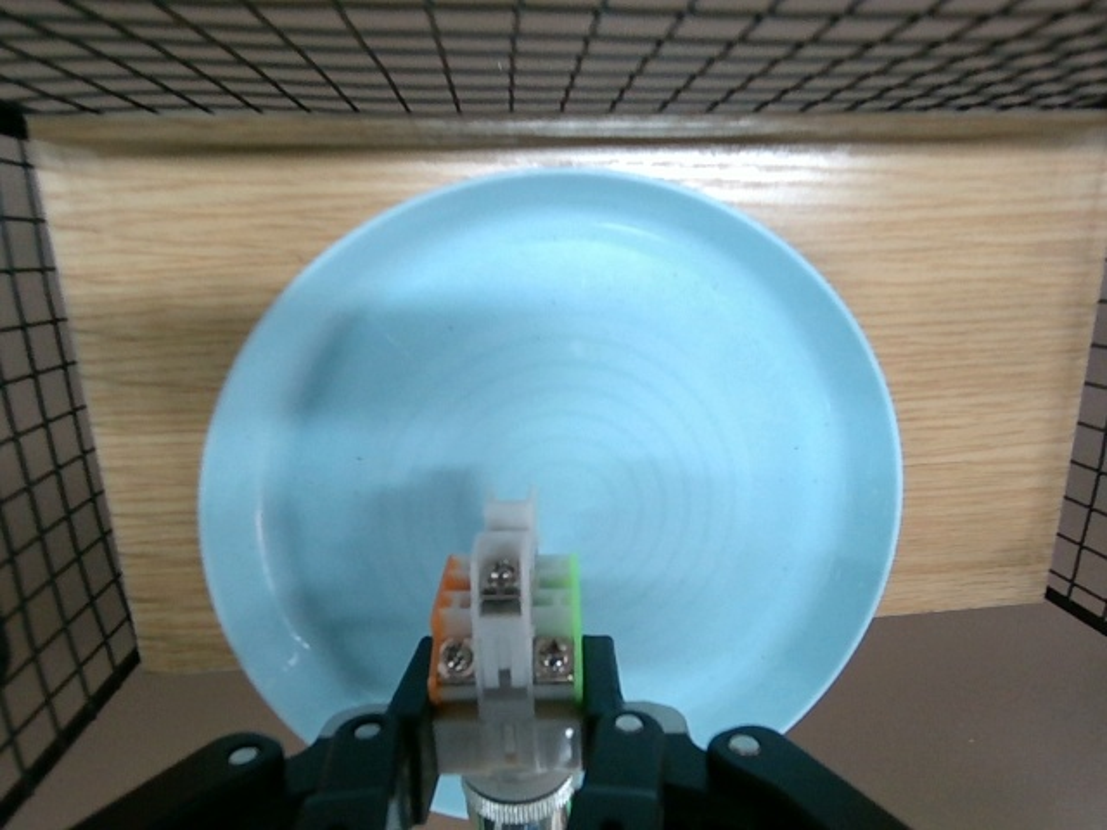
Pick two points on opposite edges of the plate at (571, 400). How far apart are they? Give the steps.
True span ~ 18.0 cm
Edges: (205, 450), (900, 459)
Span in pixels = sqrt((900 - 205)**2 + (459 - 450)**2) = 695 px
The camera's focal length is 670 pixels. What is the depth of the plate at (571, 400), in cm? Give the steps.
Depth = focal length * true span / span in pixels = 670 * 18.0 / 695 = 17.4 cm
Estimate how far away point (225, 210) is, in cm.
16.5
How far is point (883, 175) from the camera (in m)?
0.181
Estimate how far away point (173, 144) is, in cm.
16.0
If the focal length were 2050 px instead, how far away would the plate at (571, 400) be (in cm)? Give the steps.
Depth = focal length * true span / span in pixels = 2050 * 18.0 / 695 = 53.1 cm
